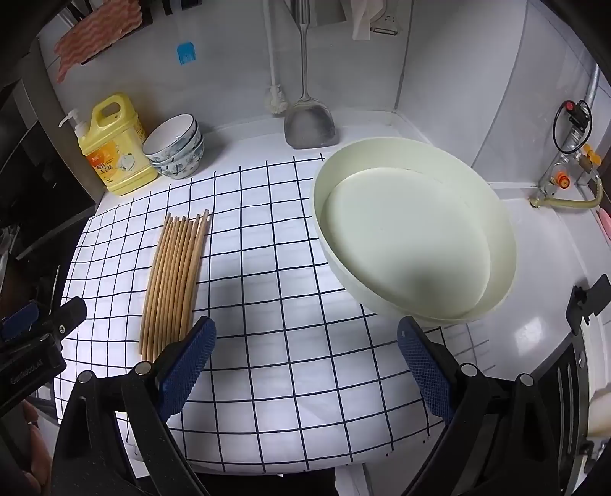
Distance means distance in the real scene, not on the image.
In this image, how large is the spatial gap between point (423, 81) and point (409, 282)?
39.9cm

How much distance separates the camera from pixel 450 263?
0.271m

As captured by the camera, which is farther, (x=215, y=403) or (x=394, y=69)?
(x=394, y=69)

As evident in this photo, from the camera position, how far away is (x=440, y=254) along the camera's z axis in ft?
0.911

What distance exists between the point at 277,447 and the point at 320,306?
176mm

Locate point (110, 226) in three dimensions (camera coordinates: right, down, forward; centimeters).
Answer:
(-39.4, -6.7, 34.7)

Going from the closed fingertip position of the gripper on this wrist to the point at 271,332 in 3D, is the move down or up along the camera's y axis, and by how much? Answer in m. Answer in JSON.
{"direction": "down", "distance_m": 0.047}

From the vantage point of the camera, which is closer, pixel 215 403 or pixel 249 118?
pixel 215 403

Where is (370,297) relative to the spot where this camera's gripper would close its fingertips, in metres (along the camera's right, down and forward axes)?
(0.059, -0.002, 0.083)

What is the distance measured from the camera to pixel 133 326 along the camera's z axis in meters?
0.261

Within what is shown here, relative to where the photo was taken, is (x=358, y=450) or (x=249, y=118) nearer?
(x=358, y=450)

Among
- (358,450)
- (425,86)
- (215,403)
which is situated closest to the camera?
(358,450)

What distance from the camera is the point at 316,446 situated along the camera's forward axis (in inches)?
7.52

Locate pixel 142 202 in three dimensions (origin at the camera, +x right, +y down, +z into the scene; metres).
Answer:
(-0.317, -0.111, 0.364)

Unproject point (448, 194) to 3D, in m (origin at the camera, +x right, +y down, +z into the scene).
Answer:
(0.236, -0.111, 0.330)

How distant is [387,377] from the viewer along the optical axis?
8.99 inches

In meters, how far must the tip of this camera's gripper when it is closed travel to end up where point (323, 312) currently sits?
0.147

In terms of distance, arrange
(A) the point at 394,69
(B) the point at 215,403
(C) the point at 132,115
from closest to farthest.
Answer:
(B) the point at 215,403, (C) the point at 132,115, (A) the point at 394,69

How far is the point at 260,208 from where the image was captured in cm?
35.0

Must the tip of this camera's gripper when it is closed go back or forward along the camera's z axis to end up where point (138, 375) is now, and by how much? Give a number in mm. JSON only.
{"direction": "back", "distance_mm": 69}

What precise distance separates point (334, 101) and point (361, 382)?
20.34 inches

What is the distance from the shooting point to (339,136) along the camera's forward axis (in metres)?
0.448

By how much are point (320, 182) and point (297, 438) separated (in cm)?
30.3

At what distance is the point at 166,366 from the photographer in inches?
2.71

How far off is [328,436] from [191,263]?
0.282 metres

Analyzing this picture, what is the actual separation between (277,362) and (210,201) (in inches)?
10.84

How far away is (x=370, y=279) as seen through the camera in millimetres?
266
